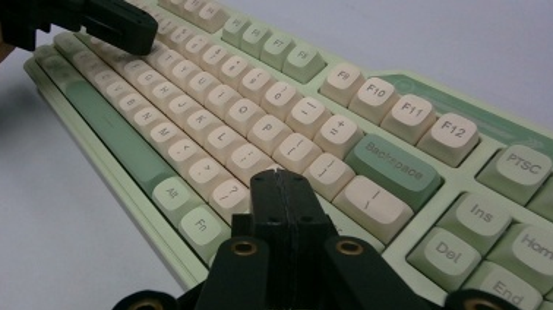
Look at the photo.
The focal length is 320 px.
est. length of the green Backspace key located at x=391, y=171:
3.6 cm.
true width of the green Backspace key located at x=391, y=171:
1.8 cm.
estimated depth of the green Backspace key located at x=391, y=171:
13.0 cm.
